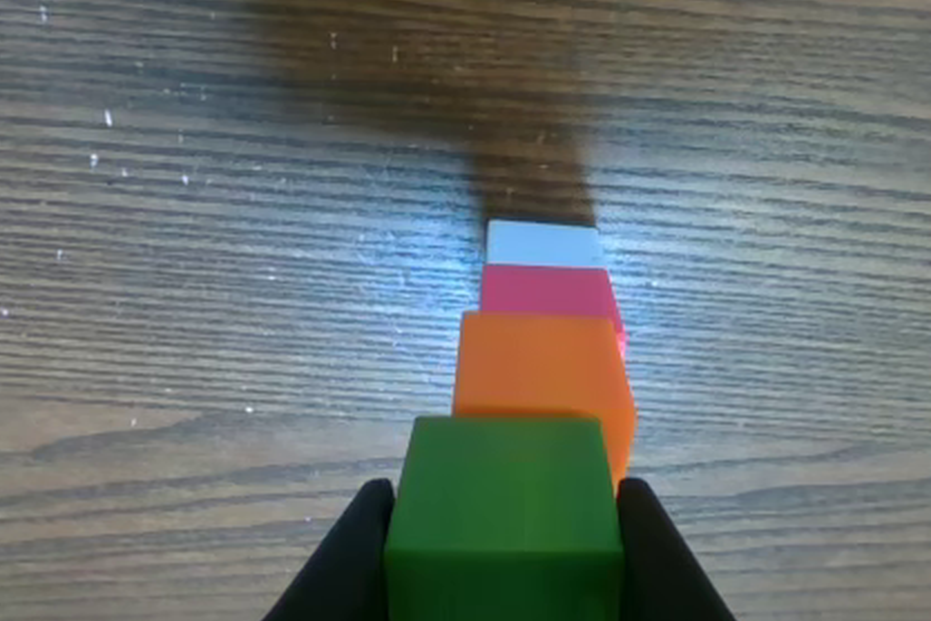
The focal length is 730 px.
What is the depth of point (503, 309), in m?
0.134
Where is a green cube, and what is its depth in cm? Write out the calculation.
Location: (503, 539)
Edge pixels: (385, 556), (621, 556)
Apparent size = 621 - 385 = 236 px
Real size ≈ 2.6 cm
Distance = focal length · real size / apparent size = 730 · 2.6 / 236 = 8.0 cm
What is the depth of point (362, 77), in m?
0.155
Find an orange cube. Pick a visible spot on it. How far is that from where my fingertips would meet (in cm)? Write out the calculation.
Where the fingertips would meet: pixel (499, 525), depth ≈ 9.9 cm
Orange cube: pixel (541, 362), depth ≈ 11.4 cm
Ahead = object depth - fingertip depth = 11.4 - 9.9 = 1.5 cm
Right of the fingertips ≈ 0.7 cm
Down from the fingertips ≈ -2.1 cm
Total distance = √(ahead² + right² + down²) = √(1.5² + 0.7² + (-2.1)²) = 2.7 cm
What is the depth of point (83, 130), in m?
0.160
